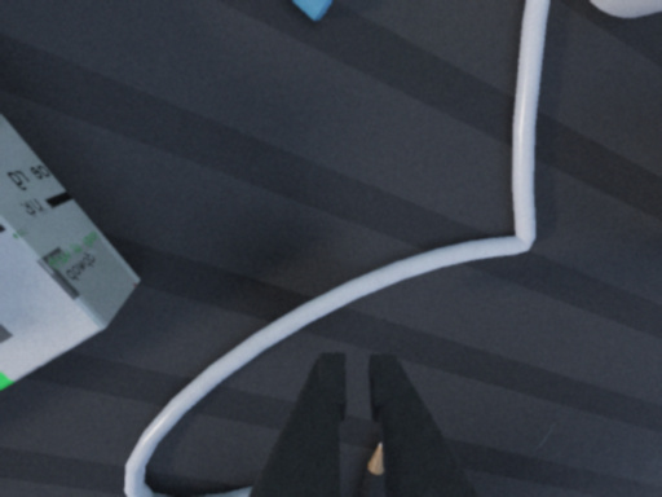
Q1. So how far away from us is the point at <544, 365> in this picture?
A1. 168 mm

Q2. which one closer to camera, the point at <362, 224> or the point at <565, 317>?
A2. the point at <362, 224>

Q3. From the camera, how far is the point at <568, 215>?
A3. 147 mm

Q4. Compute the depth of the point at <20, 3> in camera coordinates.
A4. 100 mm

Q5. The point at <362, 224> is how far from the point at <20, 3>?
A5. 110 mm

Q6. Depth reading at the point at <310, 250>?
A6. 134 mm

